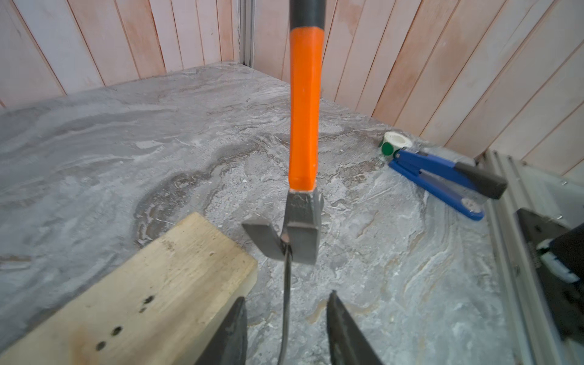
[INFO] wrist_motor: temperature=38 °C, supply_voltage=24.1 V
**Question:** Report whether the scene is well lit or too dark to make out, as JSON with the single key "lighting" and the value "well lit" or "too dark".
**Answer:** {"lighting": "well lit"}

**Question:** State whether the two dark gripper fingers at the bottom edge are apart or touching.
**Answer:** apart

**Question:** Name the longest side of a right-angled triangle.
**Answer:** the hypotenuse

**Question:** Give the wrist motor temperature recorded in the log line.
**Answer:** 38 °C

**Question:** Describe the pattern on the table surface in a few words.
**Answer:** grey marbled swirls

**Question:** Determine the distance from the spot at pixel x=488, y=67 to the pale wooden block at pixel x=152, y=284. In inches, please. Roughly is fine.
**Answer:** About 25 inches

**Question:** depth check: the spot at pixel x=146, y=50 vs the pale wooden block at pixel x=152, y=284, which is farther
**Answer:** The spot at pixel x=146, y=50

